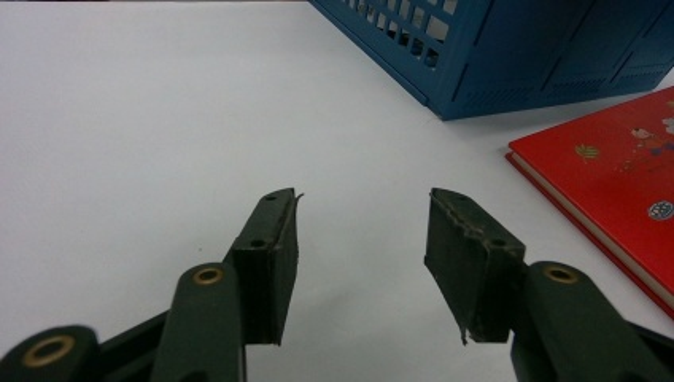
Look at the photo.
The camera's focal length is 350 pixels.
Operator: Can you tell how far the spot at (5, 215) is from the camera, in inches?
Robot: 5 inches
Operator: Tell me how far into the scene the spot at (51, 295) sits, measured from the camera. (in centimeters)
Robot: 12 centimeters
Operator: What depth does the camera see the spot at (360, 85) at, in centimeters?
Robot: 26 centimeters
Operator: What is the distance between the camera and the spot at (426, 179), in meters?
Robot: 0.19 meters
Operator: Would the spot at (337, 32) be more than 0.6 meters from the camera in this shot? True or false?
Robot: false
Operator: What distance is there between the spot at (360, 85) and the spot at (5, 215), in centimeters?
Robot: 21 centimeters
